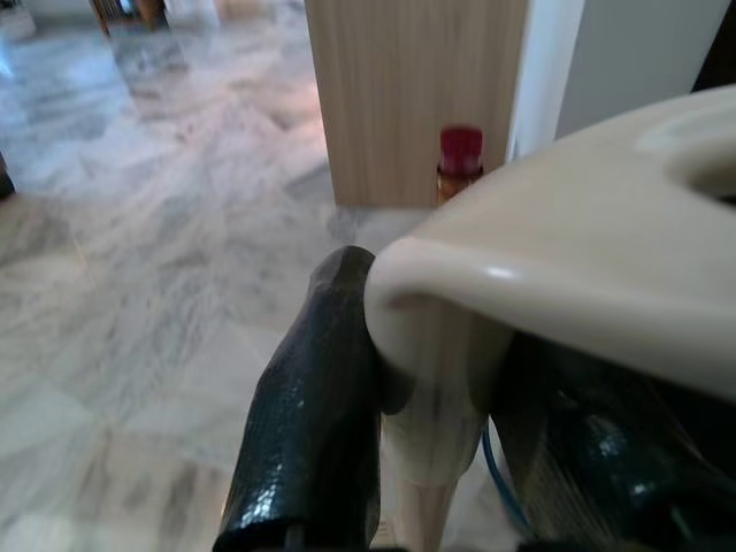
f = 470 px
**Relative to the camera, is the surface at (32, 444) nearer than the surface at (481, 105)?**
Yes.

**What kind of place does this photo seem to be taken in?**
Indoors, in a room

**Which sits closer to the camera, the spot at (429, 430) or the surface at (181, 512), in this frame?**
The spot at (429, 430).

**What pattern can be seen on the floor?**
Grey and white marbled veining

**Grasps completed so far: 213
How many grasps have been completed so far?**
So far, 213 grasps have been completed.

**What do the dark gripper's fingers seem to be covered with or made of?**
They seem to be made of a shiny black rubber or plastic.

